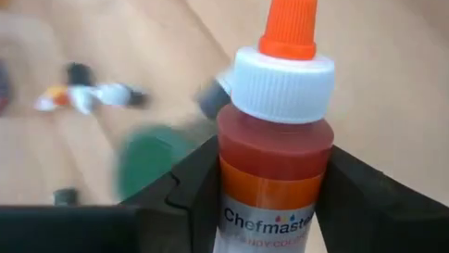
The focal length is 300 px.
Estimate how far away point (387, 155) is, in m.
0.19
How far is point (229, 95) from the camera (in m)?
0.22
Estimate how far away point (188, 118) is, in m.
0.25
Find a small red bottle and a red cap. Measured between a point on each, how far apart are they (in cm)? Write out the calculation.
Small red bottle: at (275, 131), depth ≈ 7.7 cm
Red cap: at (287, 43), depth ≈ 7.4 cm
Gap in the image plane ≈ 2.2 cm
Depth gap = 7.7 − 7.4 = 0.3 cm
Total distance = √(gap in the image plane² + depth gap²) = √(2.2² + 0.3²) = 2.2 cm
